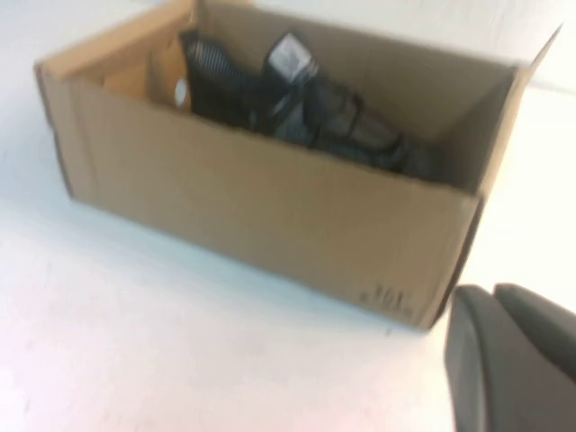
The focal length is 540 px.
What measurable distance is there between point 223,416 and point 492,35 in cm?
59.0

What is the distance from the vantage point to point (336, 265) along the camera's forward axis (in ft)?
1.235

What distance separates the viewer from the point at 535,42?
26.46 inches

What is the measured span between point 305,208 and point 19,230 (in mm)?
239

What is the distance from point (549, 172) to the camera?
1.813 ft

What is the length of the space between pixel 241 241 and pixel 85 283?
0.117 m

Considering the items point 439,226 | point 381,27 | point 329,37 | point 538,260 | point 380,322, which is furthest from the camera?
point 381,27

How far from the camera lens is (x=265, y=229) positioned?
1.260 ft

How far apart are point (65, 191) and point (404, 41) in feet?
1.064

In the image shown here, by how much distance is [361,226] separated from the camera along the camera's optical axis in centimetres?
34.4

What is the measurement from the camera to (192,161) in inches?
14.73

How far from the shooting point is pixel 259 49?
541 millimetres

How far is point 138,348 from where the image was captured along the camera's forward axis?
355 mm

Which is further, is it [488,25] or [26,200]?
[488,25]

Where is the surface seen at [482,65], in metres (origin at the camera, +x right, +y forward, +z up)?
(0.169, 0.457, 0.131)

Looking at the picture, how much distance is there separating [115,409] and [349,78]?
13.98 inches

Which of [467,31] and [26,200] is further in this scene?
[467,31]

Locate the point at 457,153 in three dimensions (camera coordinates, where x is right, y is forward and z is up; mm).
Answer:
(160, 491, 62)

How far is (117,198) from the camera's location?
0.440 metres

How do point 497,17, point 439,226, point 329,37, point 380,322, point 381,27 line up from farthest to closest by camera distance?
point 381,27 → point 497,17 → point 329,37 → point 380,322 → point 439,226

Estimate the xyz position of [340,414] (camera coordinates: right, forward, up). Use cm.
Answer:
(3.6, 32.7, -11.6)

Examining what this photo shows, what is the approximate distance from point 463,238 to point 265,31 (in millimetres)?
310

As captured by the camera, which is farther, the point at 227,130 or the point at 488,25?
the point at 488,25
